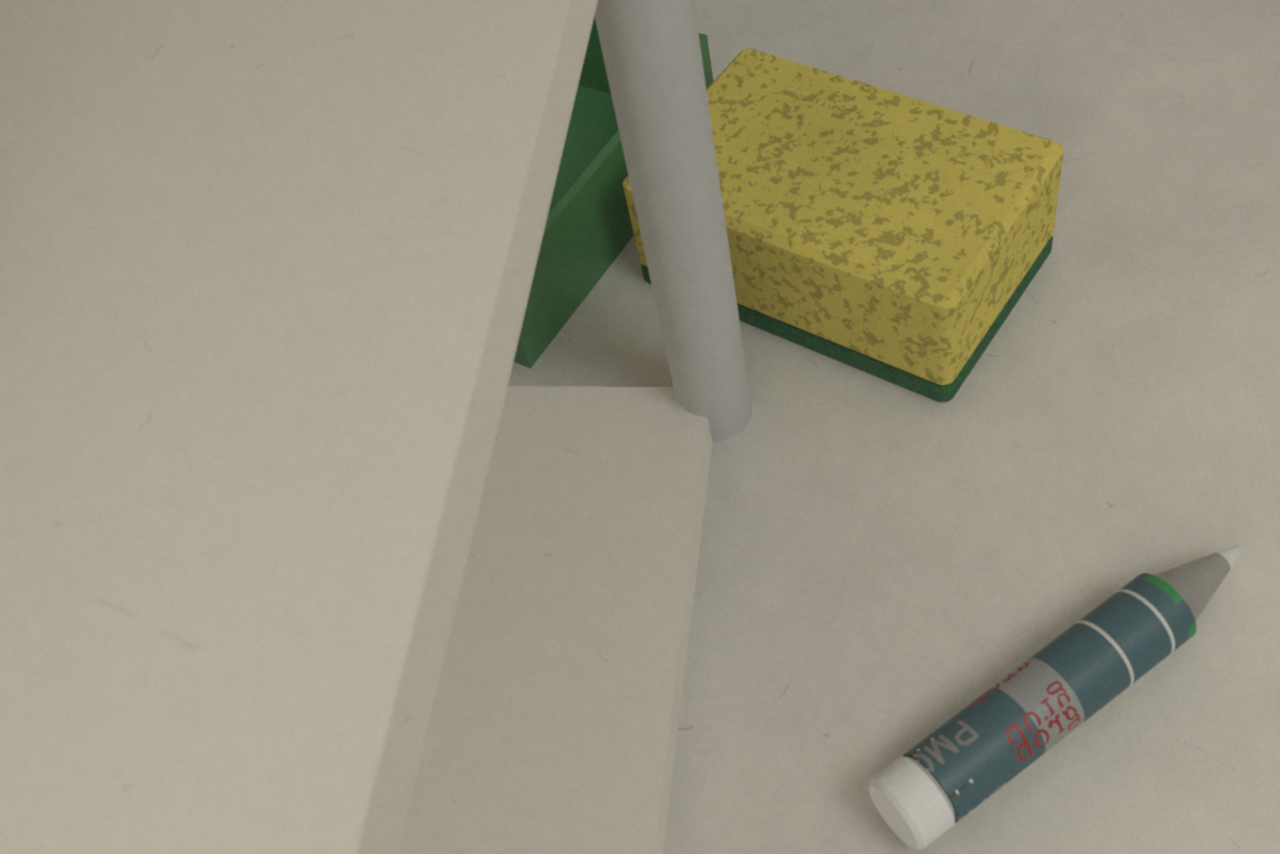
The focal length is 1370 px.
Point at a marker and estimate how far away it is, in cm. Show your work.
Position in the image: (1044, 699)
Edges: (886, 822), (1240, 546)
Size in pixels = √((1240 - 886)² + (822 - 546)²) = 449 px
Real size ≈ 9.6 cm
Depth = focal length × real size / size in pixels = 1370 × 9.6 / 449 = 29.3 cm
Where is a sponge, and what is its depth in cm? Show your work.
Position in the image: (874, 219)
Edges: (822, 354), (901, 95)
Size in pixels = √((901 - 822)² + (354 - 95)²) = 271 px
Real size ≈ 6.9 cm
Depth = focal length × real size / size in pixels = 1370 × 6.9 / 271 = 34.9 cm
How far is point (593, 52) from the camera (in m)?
0.408
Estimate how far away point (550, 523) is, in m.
0.318
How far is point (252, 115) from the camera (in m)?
0.191
